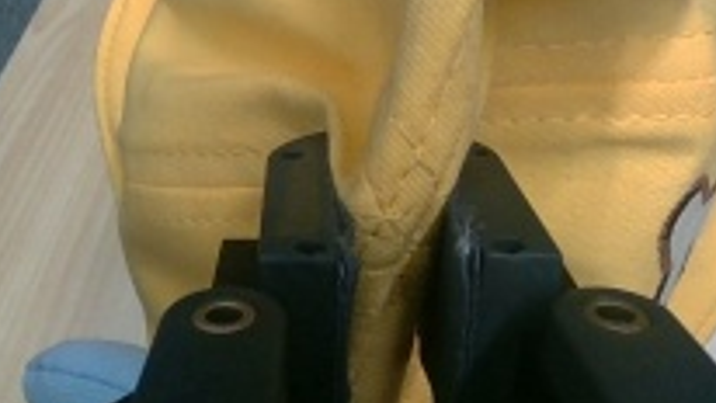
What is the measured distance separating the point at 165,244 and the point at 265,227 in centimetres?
6.6

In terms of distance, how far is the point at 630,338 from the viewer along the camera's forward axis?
0.240ft

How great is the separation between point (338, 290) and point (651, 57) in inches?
2.51

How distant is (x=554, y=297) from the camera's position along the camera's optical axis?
82mm

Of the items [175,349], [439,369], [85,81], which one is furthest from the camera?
[85,81]

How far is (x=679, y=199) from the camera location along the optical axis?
0.400 feet

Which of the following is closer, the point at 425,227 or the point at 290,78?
the point at 425,227

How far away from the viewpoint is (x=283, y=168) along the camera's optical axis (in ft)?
0.337

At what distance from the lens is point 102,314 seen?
0.444 m

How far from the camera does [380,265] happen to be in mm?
94

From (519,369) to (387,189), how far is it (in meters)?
0.025

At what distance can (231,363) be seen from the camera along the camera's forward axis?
0.224 ft

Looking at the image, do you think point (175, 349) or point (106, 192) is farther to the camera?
point (106, 192)

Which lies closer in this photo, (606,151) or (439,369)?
(439,369)

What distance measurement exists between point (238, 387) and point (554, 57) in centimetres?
7.8

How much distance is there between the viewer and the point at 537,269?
0.081 metres

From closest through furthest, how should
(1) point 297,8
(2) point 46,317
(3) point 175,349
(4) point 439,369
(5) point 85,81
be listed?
(3) point 175,349 → (4) point 439,369 → (1) point 297,8 → (2) point 46,317 → (5) point 85,81

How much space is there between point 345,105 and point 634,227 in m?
0.049

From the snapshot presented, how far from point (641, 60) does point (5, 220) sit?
0.444 metres

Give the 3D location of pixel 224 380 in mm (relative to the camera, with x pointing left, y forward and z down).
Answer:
(12, 66, 16)

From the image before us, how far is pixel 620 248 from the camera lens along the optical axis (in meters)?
0.123

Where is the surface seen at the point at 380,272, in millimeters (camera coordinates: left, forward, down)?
(-3, 94, 9)

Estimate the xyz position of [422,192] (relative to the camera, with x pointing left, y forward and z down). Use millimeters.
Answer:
(-7, 90, -1)
